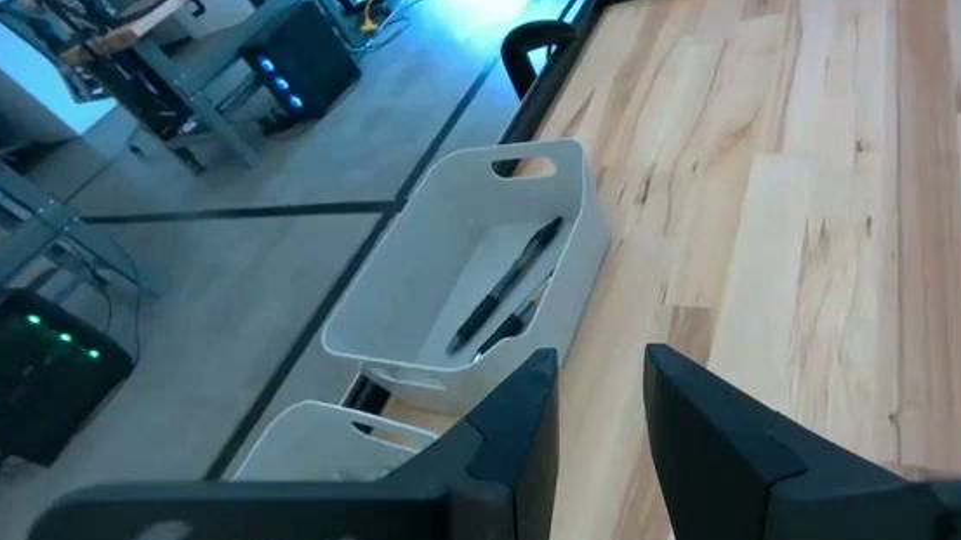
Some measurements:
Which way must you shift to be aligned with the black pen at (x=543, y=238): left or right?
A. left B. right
A
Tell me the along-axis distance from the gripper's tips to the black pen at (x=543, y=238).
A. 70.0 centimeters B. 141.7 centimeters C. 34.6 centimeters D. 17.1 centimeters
C
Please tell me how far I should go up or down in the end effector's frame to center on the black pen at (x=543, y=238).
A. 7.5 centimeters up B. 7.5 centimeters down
B
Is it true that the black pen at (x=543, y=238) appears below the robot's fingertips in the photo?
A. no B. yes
A
